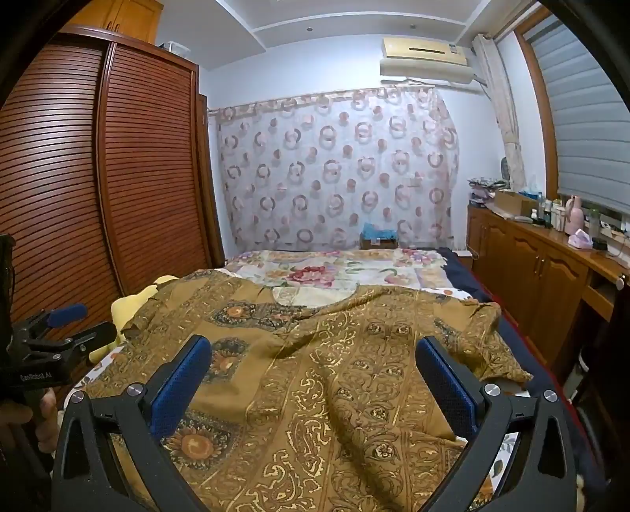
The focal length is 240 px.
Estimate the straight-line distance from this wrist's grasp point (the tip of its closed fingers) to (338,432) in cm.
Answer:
13.9

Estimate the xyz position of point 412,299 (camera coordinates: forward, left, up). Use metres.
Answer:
(0.389, -0.165, -0.052)

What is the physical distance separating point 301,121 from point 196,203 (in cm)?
122.8

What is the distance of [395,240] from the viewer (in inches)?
74.78

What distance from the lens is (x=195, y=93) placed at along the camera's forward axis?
3.657 feet

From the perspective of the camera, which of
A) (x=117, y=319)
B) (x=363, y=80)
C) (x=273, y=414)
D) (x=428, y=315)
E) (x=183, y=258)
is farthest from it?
(x=363, y=80)

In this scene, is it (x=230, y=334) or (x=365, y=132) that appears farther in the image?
(x=365, y=132)

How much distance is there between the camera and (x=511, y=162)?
4.402ft

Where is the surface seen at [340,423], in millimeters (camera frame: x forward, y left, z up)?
(196, -24, -146)

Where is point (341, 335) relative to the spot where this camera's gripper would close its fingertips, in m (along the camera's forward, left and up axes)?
(0.198, -0.036, -0.056)

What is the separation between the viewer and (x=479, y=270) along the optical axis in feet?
5.567

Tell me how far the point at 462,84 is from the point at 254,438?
2618 millimetres

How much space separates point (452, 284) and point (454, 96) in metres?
1.807

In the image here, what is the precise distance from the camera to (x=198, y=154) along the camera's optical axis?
1.266 m

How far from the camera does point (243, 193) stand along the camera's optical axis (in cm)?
223.3

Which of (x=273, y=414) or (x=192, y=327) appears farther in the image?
(x=192, y=327)

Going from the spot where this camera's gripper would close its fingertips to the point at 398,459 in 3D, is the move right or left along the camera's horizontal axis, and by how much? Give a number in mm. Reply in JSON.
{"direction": "right", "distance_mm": 65}

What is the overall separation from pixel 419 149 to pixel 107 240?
2.215 m

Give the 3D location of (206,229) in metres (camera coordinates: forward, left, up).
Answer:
(1.430, 0.687, 0.244)

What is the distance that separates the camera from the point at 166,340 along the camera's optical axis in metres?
0.336

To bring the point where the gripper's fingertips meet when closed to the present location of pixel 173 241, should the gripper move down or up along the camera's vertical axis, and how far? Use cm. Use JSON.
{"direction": "up", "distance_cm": 18.3}

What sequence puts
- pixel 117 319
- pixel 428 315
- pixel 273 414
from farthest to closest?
pixel 117 319, pixel 428 315, pixel 273 414

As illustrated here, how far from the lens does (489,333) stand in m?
0.279

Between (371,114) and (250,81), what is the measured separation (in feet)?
4.071

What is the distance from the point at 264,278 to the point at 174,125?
102.4cm

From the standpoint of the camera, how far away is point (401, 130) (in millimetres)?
1743
